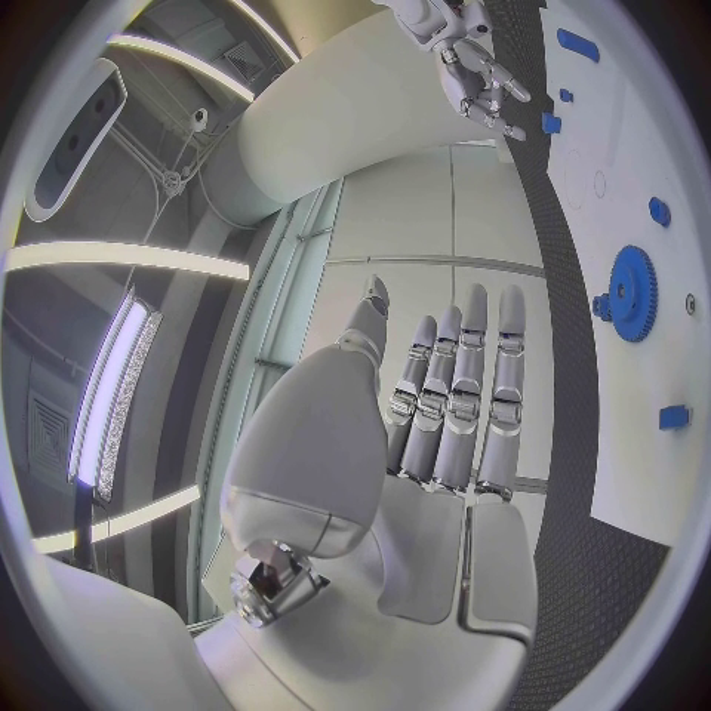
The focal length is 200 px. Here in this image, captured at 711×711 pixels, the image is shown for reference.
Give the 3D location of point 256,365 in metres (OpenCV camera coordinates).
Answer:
(-1.067, 0.041, 1.965)

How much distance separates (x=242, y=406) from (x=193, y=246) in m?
1.349

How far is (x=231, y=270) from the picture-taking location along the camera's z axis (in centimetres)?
127.3

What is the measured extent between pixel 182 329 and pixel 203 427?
29.27 inches

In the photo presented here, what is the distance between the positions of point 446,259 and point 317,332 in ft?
2.790

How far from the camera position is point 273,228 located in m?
1.803

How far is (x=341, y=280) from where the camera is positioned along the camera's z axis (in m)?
1.283

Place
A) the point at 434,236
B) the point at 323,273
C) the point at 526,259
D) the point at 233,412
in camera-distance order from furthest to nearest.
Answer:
the point at 233,412
the point at 323,273
the point at 434,236
the point at 526,259

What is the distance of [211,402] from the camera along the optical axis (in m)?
1.496

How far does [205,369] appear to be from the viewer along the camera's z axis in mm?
1620

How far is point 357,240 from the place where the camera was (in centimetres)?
129.7

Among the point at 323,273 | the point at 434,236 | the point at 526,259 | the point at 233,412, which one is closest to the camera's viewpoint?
the point at 526,259

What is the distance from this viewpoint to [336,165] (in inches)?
46.58

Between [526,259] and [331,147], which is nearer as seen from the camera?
[526,259]

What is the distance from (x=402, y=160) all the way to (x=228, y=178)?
142.3 centimetres

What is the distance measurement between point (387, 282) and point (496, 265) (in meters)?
0.622

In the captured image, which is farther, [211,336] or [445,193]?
[211,336]

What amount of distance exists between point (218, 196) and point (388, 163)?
4.931 feet

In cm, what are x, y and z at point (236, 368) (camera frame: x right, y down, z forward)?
(-118.3, 6.1, 174.2)

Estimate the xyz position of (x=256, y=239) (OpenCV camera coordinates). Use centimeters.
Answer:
(-108.4, -104.5, 185.1)

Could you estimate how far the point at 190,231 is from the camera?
1.298m

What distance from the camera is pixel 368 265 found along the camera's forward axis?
1.216m

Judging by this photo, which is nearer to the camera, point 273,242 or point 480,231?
point 480,231
